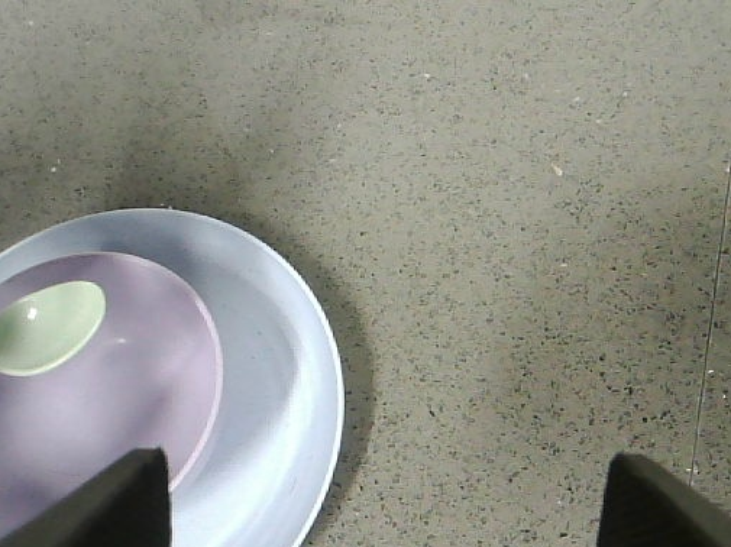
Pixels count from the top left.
<question>To turn away from the plate @ (245, 512), should the wrist camera pan right or left?</question>
<answer>Right.</answer>
<question>Which way should the bowl @ (20, 440) slide to get closer to the centre of the photo, left or right?</question>
<answer>Right.</answer>
<question>If you stood in front of the camera looking at it, would the bowl @ (20, 440) be on your left?</question>
<answer>No.</answer>
<question>Gust hitting the plate @ (245, 512) on its centre-facing side: would it move left or right in the photo?</question>
<answer>Left.</answer>
